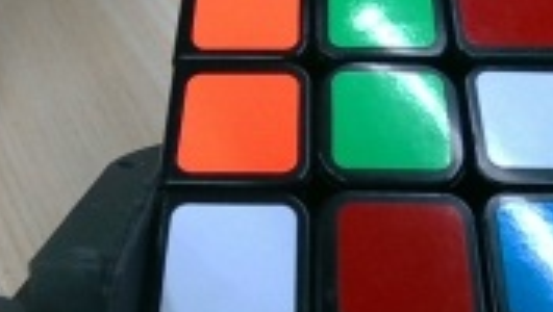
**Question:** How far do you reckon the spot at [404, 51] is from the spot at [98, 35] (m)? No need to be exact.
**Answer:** Approx. 0.11 metres.

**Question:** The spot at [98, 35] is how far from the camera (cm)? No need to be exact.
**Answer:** Approx. 17 centimetres.

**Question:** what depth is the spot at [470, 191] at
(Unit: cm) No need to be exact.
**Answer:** Approx. 7 centimetres.

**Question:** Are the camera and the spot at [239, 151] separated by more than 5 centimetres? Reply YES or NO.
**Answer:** YES.

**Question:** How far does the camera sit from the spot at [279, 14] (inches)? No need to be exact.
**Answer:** Approx. 3 inches.

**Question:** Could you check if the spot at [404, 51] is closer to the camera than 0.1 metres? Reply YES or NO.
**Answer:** YES.

